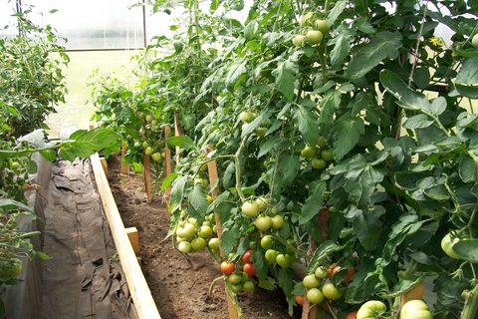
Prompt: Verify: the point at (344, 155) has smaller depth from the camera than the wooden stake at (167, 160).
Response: yes

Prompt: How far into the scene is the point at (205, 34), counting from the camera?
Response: Around 332.1cm.

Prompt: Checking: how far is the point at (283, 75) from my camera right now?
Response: Roughly 231.4cm from the viewpoint.

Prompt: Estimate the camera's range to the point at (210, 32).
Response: I'd say 329.8cm.

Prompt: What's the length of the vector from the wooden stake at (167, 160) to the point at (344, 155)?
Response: Just about 154.9cm.

